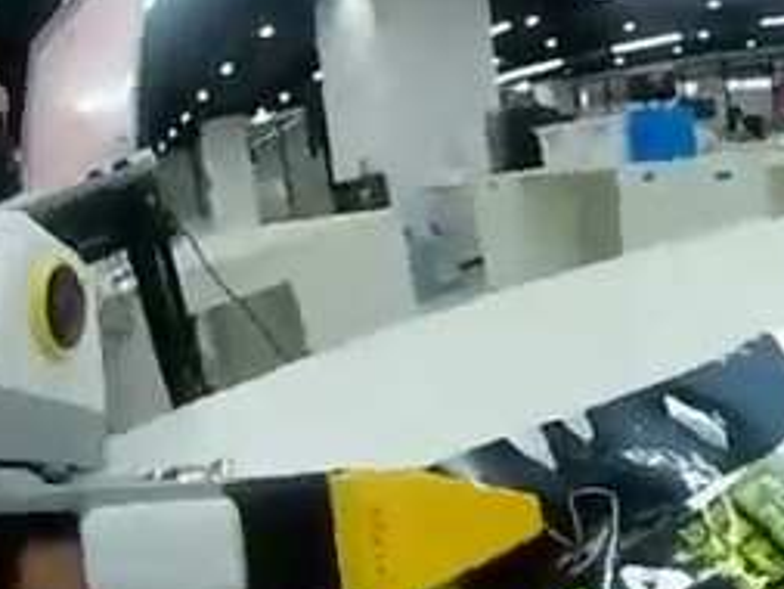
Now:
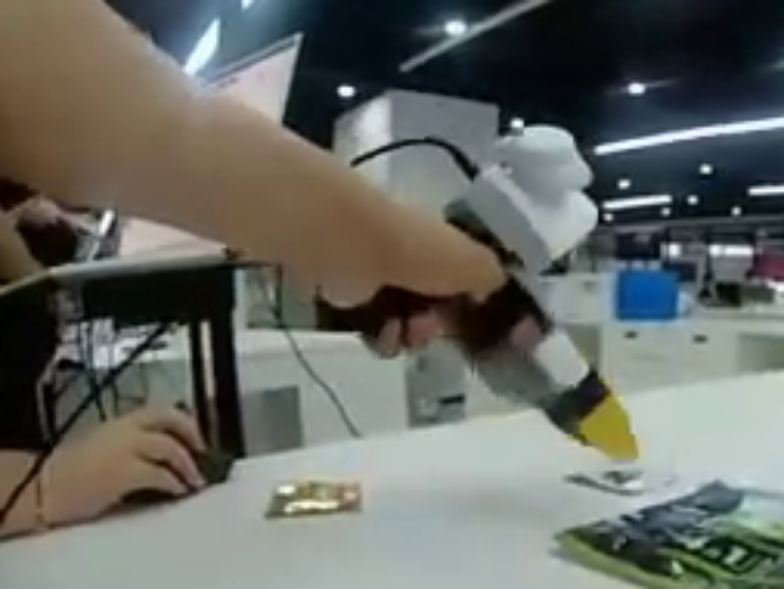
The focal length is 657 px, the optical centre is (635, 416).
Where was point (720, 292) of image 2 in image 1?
[745, 125]
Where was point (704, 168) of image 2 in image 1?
[712, 3]
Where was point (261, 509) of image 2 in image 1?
hidden
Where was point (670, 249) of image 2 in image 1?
[687, 87]
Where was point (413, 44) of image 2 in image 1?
out of view
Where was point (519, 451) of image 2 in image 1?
[466, 369]
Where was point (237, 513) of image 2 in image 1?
hidden
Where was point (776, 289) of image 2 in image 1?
out of view
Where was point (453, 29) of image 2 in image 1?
out of view
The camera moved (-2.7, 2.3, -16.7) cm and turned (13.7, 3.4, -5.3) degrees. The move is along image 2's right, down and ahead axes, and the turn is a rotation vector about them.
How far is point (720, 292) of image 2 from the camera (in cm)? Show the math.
In image 1: (745, 125)
Lens distortion: too large to triangulate
Estimated depth: about 539.2 cm
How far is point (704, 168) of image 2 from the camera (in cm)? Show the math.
In image 1: (712, 3)
Lens distortion: too large to triangulate
Estimated depth: about 544.6 cm
